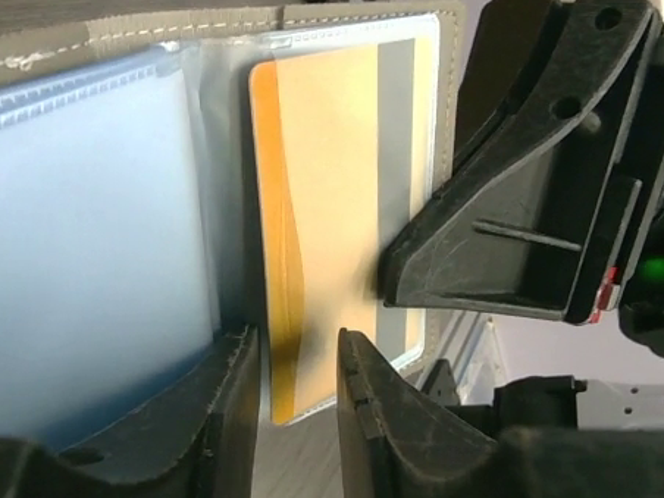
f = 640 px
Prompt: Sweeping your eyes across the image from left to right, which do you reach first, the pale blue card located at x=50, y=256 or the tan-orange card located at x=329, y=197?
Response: the pale blue card

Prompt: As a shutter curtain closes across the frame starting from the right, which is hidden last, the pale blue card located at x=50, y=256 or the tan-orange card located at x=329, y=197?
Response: the pale blue card

